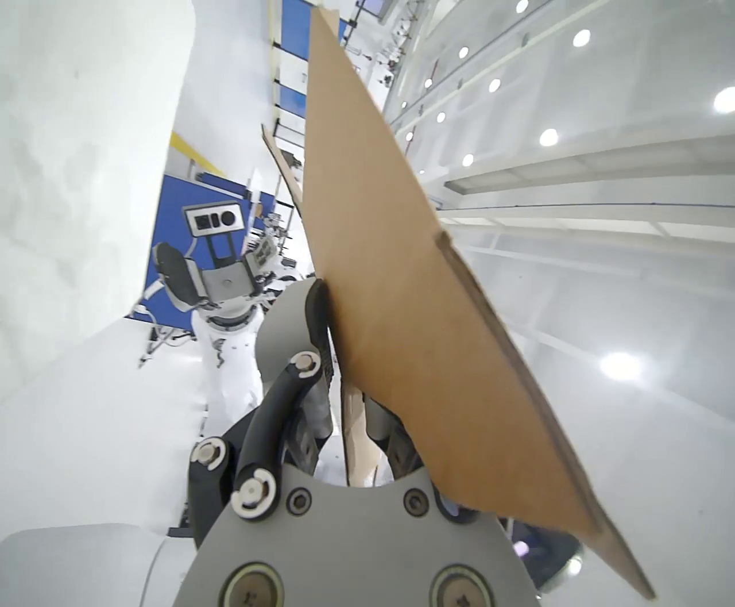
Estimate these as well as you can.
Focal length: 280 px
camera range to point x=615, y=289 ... 374.8 cm.
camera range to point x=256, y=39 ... 321.6 cm.
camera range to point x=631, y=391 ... 340.5 cm.
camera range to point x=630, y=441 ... 329.0 cm.
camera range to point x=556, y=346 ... 436.5 cm.
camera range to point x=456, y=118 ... 580.0 cm.
